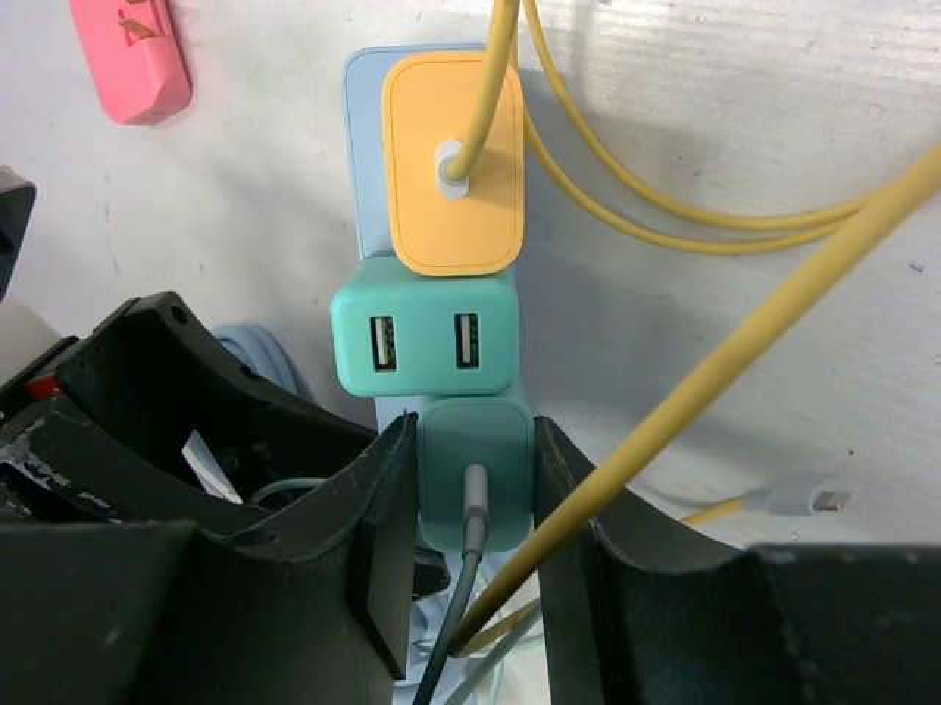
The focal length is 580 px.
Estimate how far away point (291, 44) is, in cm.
21.3
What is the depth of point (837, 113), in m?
0.128
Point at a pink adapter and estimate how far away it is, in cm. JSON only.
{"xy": [128, 43], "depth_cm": 24.3}
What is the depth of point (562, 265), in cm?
17.8
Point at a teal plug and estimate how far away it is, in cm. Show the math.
Location: (413, 334)
Opposite edges: (333, 326), (518, 326)
Span in pixels = 518 - 333 = 185 px
Real span ≈ 3.9 cm
Depth = focal length × real span / span in pixels = 580 × 3.9 / 185 = 12.2 cm
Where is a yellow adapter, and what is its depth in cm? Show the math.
Location: (459, 228)
Opposite edges: (453, 52), (453, 275)
Span in pixels = 275 - 52 = 223 px
Real span ≈ 4.2 cm
Depth = focal length × real span / span in pixels = 580 × 4.2 / 223 = 10.9 cm
